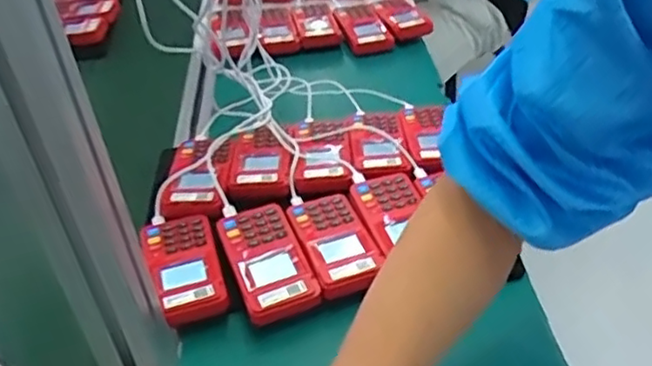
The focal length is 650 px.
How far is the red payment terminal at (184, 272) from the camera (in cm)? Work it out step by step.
Endpoints: (171, 220), (199, 320)
Physical size ≈ 9.2 cm
Apparent size = √((199 - 171)² + (320 - 220)²) = 104 px
Depth = focal length · physical size / apparent size = 650 · 9.2 / 104 = 57.5 cm
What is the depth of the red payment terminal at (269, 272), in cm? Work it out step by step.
Endpoints: (250, 210), (290, 317)
Physical size ≈ 10.2 cm
Apparent size = √((290 - 250)² + (317 - 210)²) = 114 px
Depth = focal length · physical size / apparent size = 650 · 10.2 / 114 = 58.2 cm
